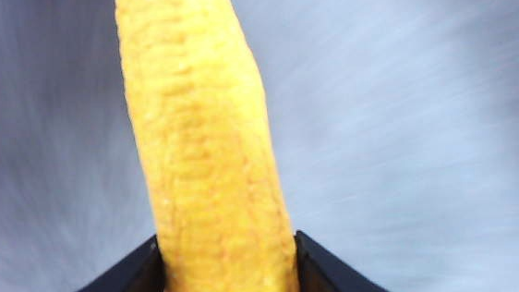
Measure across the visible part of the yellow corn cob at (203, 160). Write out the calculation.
Real size: about 3.4 cm
Endpoints: (145, 173), (271, 147)
Size in the image = sqrt((271 - 145)^2 + (173 - 147)^2) = 129 px
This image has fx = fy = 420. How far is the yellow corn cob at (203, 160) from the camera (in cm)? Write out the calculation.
Depth = focal length * real size / size in the image = 420 * 3.4 / 129 = 11.1 cm
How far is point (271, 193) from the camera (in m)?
0.11
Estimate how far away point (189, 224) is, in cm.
10.5
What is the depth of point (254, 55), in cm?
22.0
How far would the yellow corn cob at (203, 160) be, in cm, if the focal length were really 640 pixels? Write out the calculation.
Depth = focal length * real size / size in the image = 640 * 3.4 / 129 = 16.9 cm
